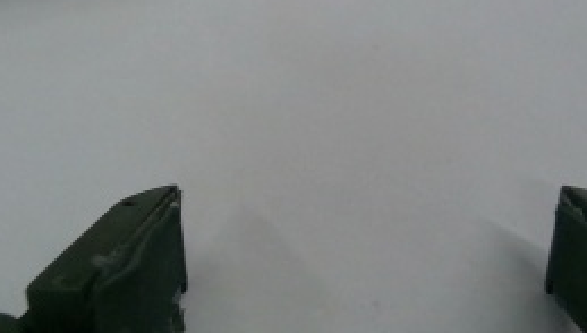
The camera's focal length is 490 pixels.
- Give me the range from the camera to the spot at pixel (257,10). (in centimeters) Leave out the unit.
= 14.9
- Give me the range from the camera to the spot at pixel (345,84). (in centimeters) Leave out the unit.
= 13.3
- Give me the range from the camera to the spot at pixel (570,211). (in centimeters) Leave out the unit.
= 8.1
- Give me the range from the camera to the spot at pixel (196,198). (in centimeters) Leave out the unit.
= 11.8
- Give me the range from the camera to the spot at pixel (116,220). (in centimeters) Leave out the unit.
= 7.8
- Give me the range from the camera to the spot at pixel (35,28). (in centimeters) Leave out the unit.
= 14.9
